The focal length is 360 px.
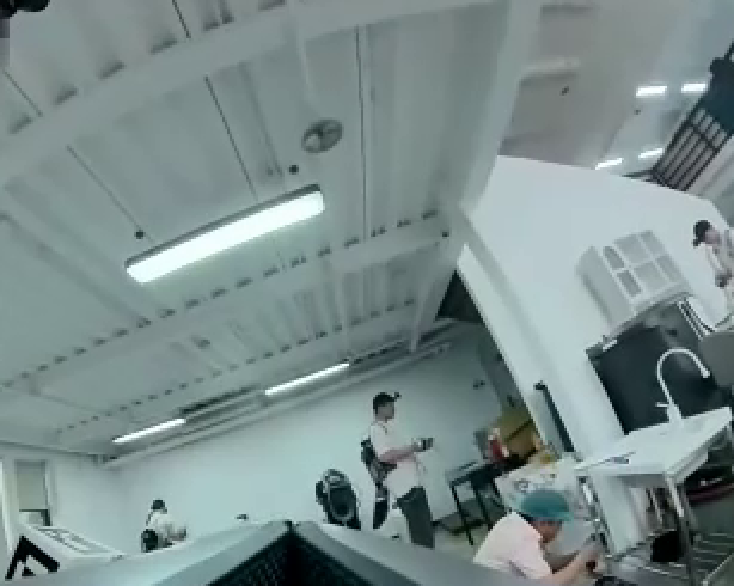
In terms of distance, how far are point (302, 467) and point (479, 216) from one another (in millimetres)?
3932

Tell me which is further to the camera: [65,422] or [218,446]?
[218,446]

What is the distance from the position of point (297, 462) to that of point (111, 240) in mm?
3923

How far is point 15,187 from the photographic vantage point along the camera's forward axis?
1.268m

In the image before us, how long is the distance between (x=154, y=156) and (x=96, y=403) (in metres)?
3.518

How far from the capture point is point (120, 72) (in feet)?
3.790

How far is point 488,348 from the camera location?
18.299 ft

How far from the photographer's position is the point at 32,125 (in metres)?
1.083

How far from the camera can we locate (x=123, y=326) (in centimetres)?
258.6

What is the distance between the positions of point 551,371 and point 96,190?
2.790 m

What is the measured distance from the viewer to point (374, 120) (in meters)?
2.040

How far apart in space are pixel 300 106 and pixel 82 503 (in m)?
5.870

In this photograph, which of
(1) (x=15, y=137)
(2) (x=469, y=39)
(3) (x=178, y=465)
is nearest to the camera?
(1) (x=15, y=137)

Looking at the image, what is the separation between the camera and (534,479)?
189.7 cm

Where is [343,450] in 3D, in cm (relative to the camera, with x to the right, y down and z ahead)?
(-29.2, 220.6, 477.5)

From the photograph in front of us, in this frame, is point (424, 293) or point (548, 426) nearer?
point (548, 426)

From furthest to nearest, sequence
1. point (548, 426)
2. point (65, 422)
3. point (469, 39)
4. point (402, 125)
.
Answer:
point (65, 422), point (548, 426), point (402, 125), point (469, 39)

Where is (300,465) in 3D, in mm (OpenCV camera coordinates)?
(-886, 2393, 4611)

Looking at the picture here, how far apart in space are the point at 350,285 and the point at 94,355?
248.7cm

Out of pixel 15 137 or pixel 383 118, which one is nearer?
pixel 15 137

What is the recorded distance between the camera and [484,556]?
1.430 meters

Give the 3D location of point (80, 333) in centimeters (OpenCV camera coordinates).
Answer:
(-233.7, 27.3, 239.5)

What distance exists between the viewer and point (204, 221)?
2.112 metres
